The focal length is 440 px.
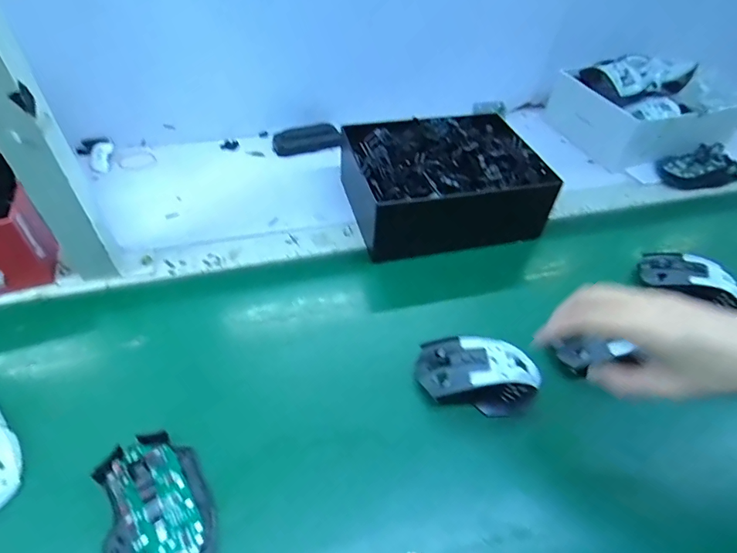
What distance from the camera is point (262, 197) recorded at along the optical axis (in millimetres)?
603

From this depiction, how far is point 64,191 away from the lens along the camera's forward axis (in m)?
0.399

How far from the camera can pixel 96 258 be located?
1.500 ft

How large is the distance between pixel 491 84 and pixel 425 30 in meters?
0.172

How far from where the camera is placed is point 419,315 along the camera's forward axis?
0.496 metres

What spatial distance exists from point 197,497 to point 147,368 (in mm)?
168

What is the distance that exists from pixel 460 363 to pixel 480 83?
2.082 ft

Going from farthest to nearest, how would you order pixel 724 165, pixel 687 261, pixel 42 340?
1. pixel 724 165
2. pixel 687 261
3. pixel 42 340

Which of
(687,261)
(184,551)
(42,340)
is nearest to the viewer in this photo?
(184,551)

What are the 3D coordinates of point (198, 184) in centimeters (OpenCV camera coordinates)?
(-23.6, -12.8, 61.0)

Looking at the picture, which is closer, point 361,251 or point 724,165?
point 361,251

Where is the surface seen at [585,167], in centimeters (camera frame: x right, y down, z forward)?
(34.7, -17.5, 70.2)

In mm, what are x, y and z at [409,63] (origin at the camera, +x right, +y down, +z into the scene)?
(86, -453, 932)

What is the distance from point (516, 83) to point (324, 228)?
1.550 ft

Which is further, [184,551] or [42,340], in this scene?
[42,340]

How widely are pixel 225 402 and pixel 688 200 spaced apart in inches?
26.47

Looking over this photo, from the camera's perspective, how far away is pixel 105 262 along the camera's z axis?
18.30 inches

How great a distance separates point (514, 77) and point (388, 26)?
314mm

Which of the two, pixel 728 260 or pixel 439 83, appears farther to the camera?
pixel 439 83

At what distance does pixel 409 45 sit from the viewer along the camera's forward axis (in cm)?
90.1

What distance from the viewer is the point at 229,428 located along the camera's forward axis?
464 mm

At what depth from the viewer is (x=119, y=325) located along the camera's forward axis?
46.2 centimetres

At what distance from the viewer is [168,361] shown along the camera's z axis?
0.462m
